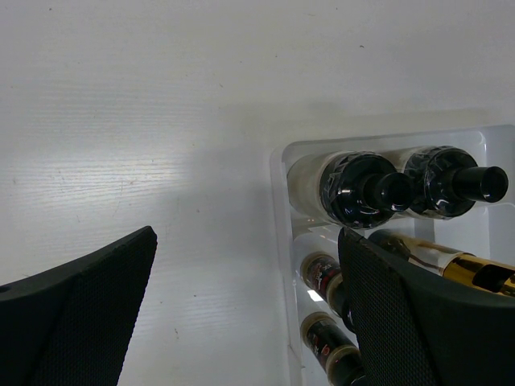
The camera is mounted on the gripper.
Side to side, the width of the black cap @ (475,184) is about 1 in.
The z-distance from the camera to the black cap @ (475,184) is 8 in.
